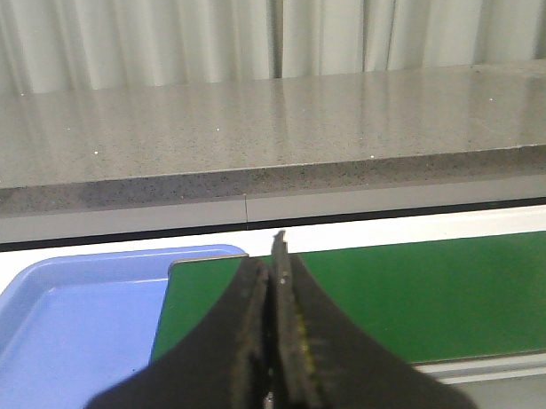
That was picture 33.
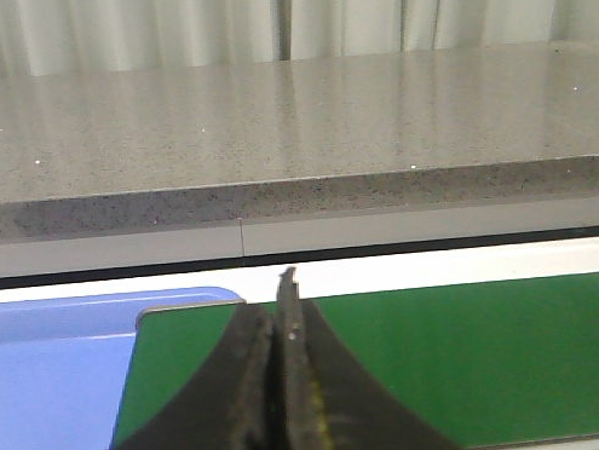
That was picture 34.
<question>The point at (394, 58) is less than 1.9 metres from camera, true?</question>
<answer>Yes</answer>
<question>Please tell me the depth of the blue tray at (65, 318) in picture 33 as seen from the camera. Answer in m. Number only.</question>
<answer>0.467</answer>
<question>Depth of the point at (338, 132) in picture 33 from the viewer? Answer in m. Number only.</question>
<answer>0.695</answer>
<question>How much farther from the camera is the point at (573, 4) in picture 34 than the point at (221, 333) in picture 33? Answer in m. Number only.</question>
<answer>1.085</answer>
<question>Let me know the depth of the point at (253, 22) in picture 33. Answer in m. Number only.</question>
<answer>1.059</answer>
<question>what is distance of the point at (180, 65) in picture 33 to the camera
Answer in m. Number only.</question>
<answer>1.095</answer>
